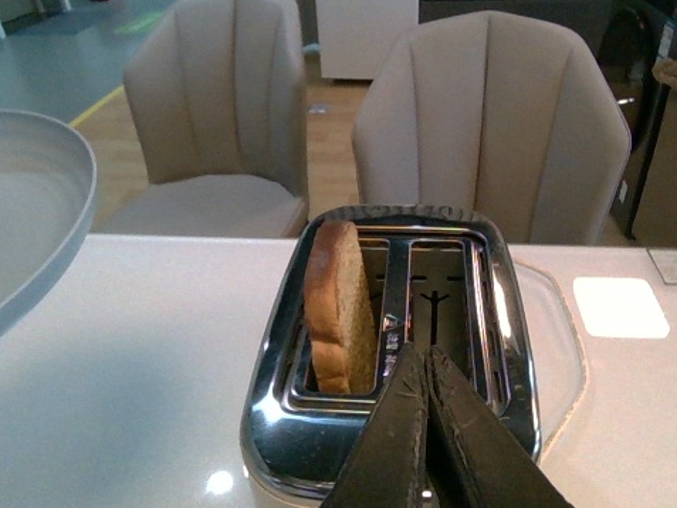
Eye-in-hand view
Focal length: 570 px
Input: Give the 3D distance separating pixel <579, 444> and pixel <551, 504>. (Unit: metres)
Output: Approximately 0.476 m
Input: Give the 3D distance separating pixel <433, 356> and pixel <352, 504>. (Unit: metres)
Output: Approximately 0.034 m
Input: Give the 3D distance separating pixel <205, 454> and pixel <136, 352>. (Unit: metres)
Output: Approximately 0.161 m
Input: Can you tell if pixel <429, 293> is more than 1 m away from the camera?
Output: No
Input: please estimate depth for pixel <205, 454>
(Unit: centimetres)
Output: Approximately 50.4 cm
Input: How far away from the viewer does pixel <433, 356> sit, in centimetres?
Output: Approximately 9.3 cm
